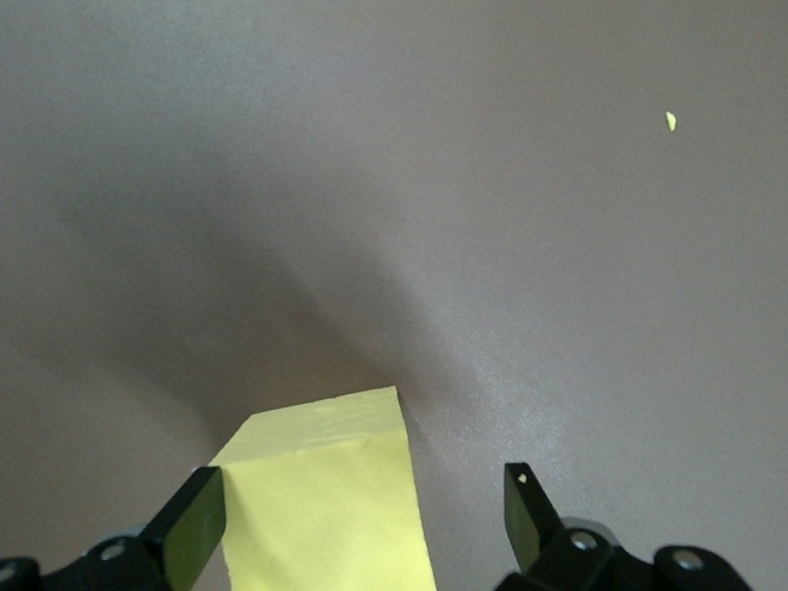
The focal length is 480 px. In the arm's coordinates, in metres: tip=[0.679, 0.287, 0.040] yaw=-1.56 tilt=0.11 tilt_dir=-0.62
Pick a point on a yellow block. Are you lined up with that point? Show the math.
Yellow block: pixel (321, 501)
Spot straight below the gripper: (365, 470)
Gap right in the image ≈ -0.013 m
Gap up in the image ≈ -0.002 m
Image right, in the arm's axes = (cos(yaw), sin(yaw)) = (cos(-1.56), sin(-1.56)) = (0.011, -1.000)
Image up, in the arm's axes = (-sin(yaw), cos(yaw)) = (1.000, 0.011)
Move = gap right · image right + gap up · image up = -0.013 · (0.011, -1.000) + (-0.002) · (1.000, 0.011) = (-0.002, 0.013) m
Target = tip + move = (0.679, 0.287) + (-0.002, 0.013) = (0.677, 0.300) m
Length of the move = √((-0.002)² + 0.013²) = 0.013 m
Lined up (within 0.02 m)? 0.013 < 0.02, so yes
